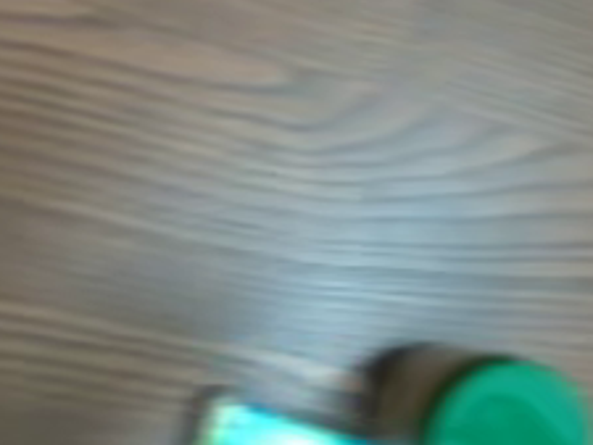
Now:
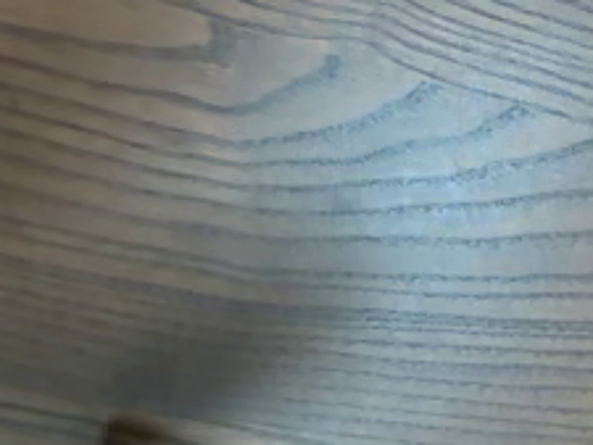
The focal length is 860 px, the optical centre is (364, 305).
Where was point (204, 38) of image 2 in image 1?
[283, 80]
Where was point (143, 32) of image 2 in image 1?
[242, 77]
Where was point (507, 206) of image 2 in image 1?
[493, 195]
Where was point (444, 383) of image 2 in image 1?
[455, 323]
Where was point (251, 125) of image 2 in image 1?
[315, 139]
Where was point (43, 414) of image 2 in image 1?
[170, 348]
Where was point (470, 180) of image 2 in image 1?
[466, 177]
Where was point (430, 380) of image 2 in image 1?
[445, 321]
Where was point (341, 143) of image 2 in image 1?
[377, 152]
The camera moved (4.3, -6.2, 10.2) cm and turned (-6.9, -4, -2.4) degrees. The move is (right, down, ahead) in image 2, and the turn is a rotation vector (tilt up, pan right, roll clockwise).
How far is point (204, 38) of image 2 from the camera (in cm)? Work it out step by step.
Same point in image 1: (283, 80)
Lens distortion: small
Corrected for the turn = (283, 80) rotated by (6.9, 4, 2.4) degrees = (353, -36)
Parallax in x = 353 − 204 = 149 px
Pixels from centre = 353 − 364 = -11 px
Depth = (focal length × move right − pixels from centre × move ahead) / parallax = (860 × 4.3 − (-11) × 10.2) / 149 = (3698 − (-112.2)) / 149 = 3810.2 / 149 = 25.6 cm
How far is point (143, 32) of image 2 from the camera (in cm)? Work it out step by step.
Same point in image 1: (242, 77)
Lens distortion: small
Corrected for the turn = (242, 77) rotated by (6.9, 4, 2.4) degrees = (311, -40)
Parallax in x = 311 − 143 = 168 px
Pixels from centre = 311 − 364 = -53 px
Depth = (focal length × move right − pixels from centre × move ahead) / parallax = (860 × 4.3 − (-53) × 10.2) / 168 = (3698 − (-540.6)) / 168 = 4238.6 / 168 = 25.2 cm
